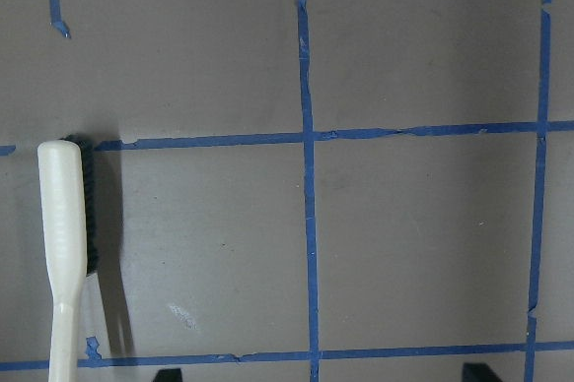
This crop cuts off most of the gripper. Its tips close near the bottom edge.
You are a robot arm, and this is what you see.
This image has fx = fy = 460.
How far is the brush handle at (62, 363) displaced sideways from the gripper fingers, in inches? Reply in plain English.

Relative to the jaws, the side-to-side position of the brush handle at (62, 363) is 8.7 inches to the left.

How far past the fingertips, in the pointing direction, is the brush handle at (62, 363), in inches? Reply in plain English.

The approach-axis offset between the TCP and the brush handle at (62, 363) is 10.0 inches.

